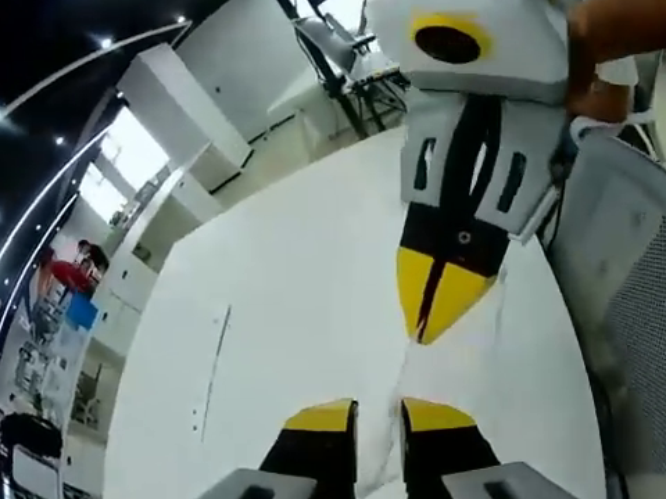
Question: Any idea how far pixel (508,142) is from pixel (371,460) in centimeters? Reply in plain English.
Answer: The distance separating pixel (508,142) and pixel (371,460) is roughly 32.6 centimeters.

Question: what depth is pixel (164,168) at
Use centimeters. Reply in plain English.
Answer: Measured from the camera, pixel (164,168) is 430.5 centimeters away.

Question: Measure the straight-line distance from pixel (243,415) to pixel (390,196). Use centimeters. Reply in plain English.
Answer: Pixel (243,415) and pixel (390,196) sit about 46.7 centimeters from each other.

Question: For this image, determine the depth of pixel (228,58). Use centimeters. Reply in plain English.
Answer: Seen from the camera, pixel (228,58) lies at a depth of 364.7 centimeters.

